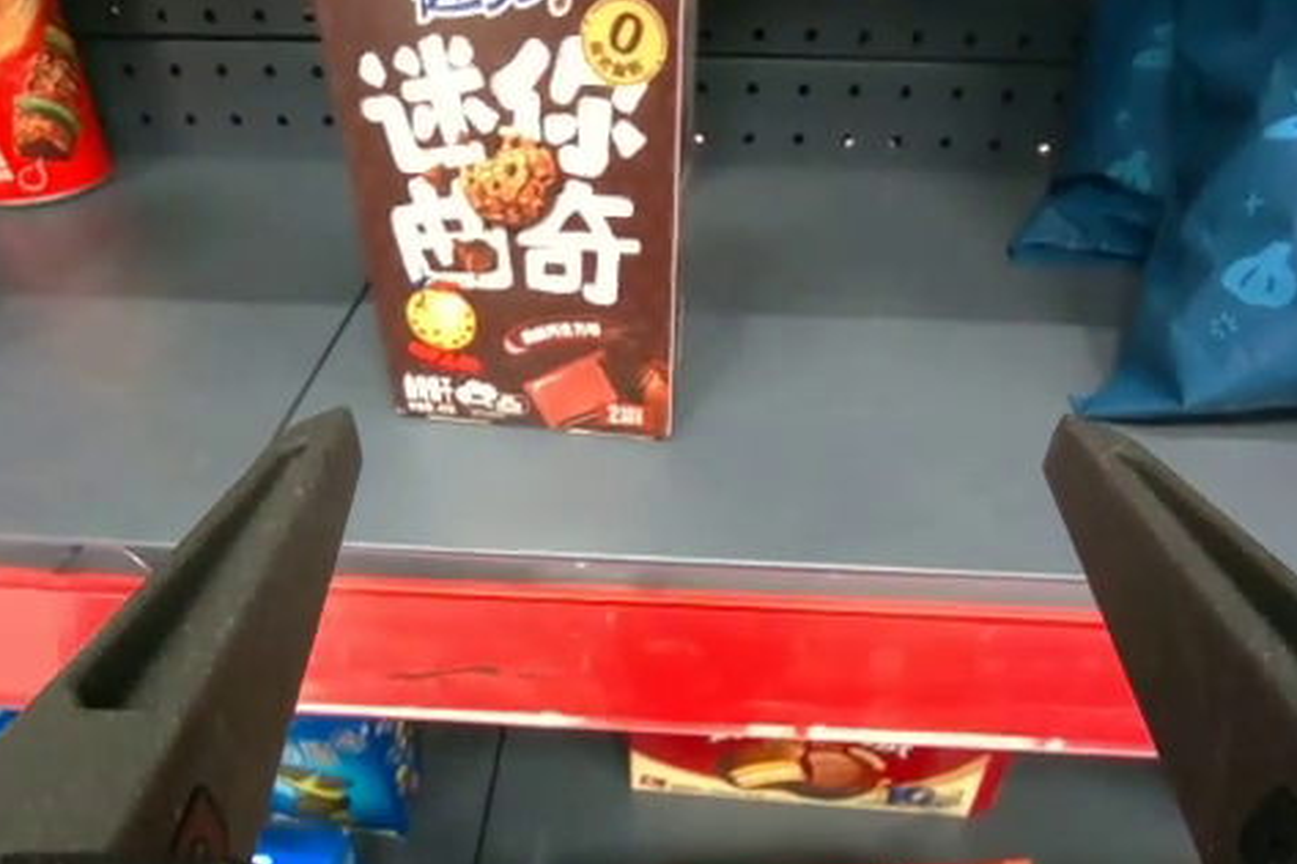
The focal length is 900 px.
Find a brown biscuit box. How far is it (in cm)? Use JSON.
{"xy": [514, 80], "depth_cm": 23.7}
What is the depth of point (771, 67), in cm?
46.9
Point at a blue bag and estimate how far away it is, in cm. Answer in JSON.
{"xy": [1092, 223], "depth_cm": 39.1}
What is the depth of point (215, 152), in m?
0.49
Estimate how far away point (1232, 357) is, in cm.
27.8
